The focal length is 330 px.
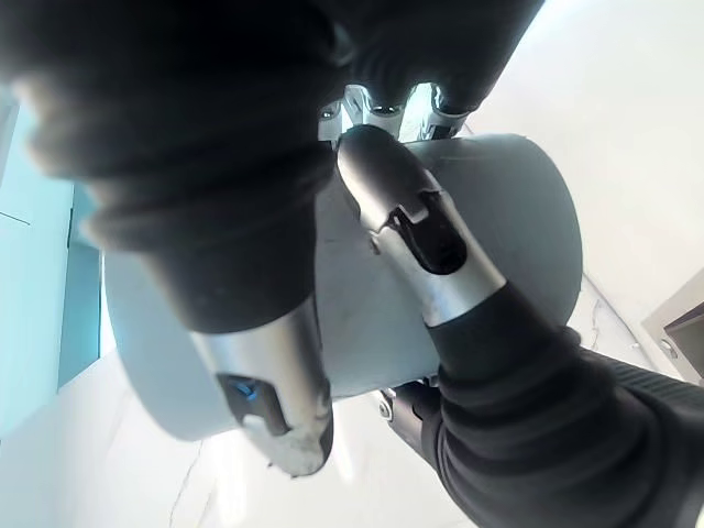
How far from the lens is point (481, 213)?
95 mm

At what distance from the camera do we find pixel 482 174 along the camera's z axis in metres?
0.097

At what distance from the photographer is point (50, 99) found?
0.134 feet

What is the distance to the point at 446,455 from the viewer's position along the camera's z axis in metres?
0.104

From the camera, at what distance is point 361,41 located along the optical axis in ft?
0.219

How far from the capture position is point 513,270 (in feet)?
0.320

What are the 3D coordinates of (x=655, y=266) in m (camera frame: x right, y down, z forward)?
(0.451, -0.016, 0.476)

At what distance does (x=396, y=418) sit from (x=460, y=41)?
129 millimetres

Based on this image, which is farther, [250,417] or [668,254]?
[668,254]

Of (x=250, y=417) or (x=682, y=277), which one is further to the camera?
(x=682, y=277)

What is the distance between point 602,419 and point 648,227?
0.539 meters

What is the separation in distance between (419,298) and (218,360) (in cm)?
4.8

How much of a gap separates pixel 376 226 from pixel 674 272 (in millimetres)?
583

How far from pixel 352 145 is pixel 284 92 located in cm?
2.8

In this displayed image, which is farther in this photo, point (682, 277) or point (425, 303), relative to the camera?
point (682, 277)

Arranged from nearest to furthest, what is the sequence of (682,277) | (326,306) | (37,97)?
(37,97)
(326,306)
(682,277)

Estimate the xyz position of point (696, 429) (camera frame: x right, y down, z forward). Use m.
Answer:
(0.082, 0.035, 0.075)

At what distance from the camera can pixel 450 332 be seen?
7.9 cm

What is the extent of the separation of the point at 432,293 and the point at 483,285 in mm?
12

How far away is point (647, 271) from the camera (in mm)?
493

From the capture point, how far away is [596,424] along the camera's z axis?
0.078 m

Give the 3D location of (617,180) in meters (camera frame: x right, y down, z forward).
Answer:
(0.395, -0.139, 0.475)

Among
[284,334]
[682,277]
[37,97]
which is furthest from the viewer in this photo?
[682,277]
